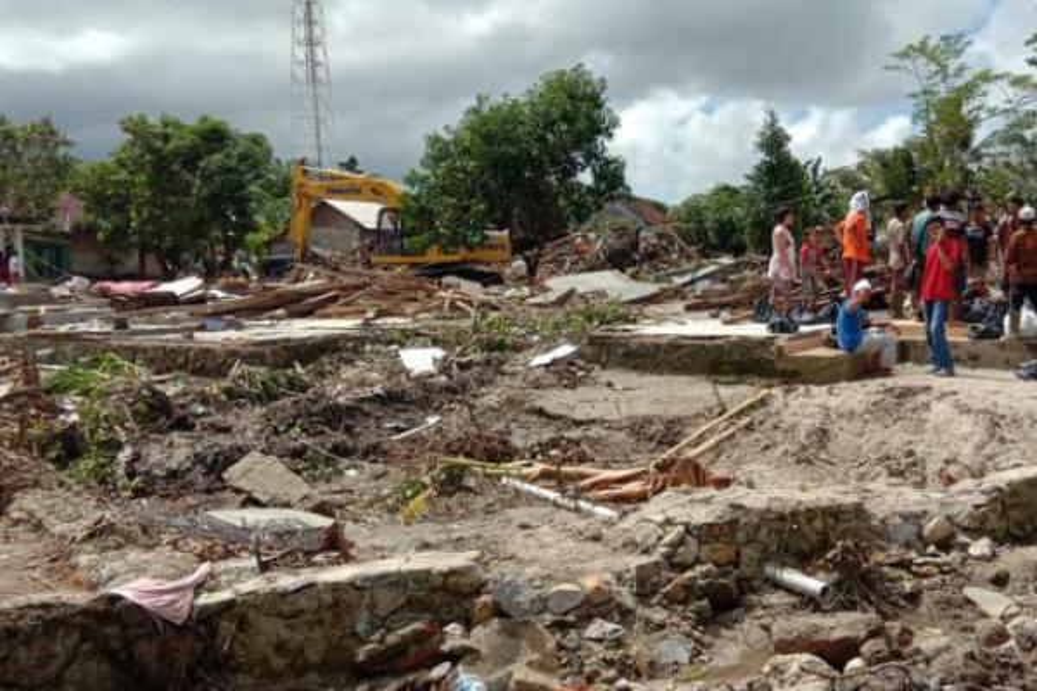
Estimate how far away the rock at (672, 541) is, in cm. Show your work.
Endpoints: (684, 526), (662, 555)
Physical size ≈ 17.9 cm
Size in the image = sqrt((684 - 662)^2 + (555 - 526)^2) = 36 px
Focal length ≈ 1030 px
Depth = focal length * physical size / size in the image = 1030 * 17.9 / 36 = 512.1 cm
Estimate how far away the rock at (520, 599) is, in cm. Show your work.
Endpoints: (489, 587), (543, 612)
Physical size ≈ 26.6 cm
Size in the image = sqrt((543 - 489)^2 + (612 - 587)^2) = 60 px
Depth = focal length * physical size / size in the image = 1030 * 26.6 / 60 = 456.6 cm
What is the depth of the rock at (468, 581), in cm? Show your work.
Endpoints: (445, 583), (485, 583)
Physical size ≈ 18.0 cm
Size in the image = 485 - 445 = 40 px
Depth = focal length * physical size / size in the image = 1030 * 18.0 / 40 = 463.5 cm
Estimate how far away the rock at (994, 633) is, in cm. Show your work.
Endpoints: (973, 634), (1009, 634)
Physical size ≈ 15.9 cm
Size in the image = 1009 - 973 = 36 px
Depth = focal length * physical size / size in the image = 1030 * 15.9 / 36 = 454.9 cm
